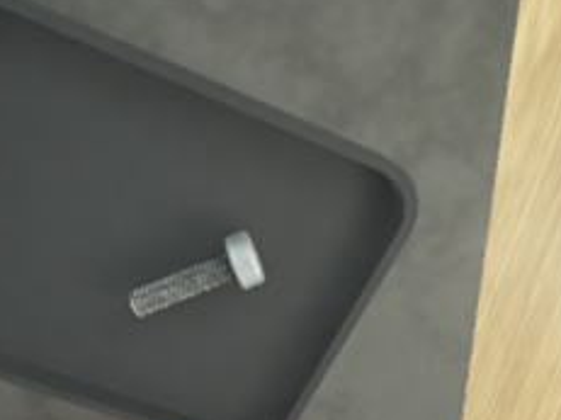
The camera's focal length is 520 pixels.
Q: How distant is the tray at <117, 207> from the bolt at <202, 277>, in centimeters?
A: ~4.7 cm
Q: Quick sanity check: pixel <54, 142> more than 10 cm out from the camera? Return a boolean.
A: True
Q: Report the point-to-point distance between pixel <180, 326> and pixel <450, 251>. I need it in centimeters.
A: About 12.5 cm, straight-line.
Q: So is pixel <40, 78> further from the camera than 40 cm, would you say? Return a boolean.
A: False
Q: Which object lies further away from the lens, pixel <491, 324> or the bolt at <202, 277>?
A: Pixel <491, 324> sits farther back.
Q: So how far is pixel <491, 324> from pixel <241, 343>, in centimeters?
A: 11.8 cm
